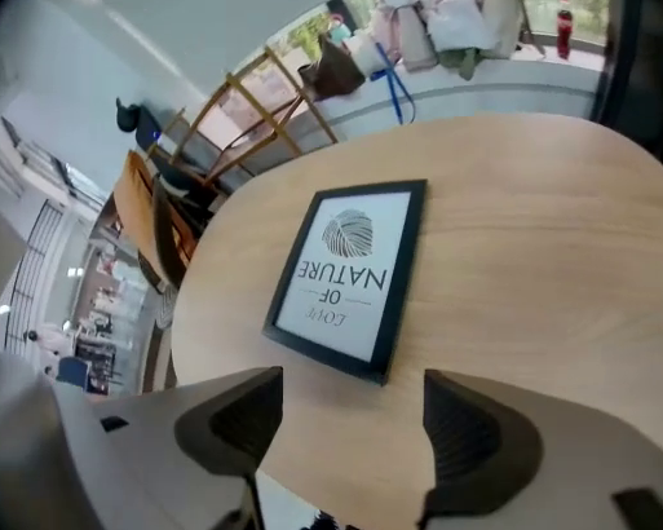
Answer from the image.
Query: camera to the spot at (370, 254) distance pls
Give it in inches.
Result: Close to 7.6 inches.
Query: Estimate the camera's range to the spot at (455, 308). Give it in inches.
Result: Somewhere near 5.3 inches.
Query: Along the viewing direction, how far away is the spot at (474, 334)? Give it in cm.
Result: It's roughly 11.9 centimetres from the lens.
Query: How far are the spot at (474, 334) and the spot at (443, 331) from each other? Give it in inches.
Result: Around 0.9 inches.
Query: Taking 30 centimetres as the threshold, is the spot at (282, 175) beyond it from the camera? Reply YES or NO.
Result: YES.
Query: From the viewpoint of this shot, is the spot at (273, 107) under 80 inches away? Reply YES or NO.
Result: YES.
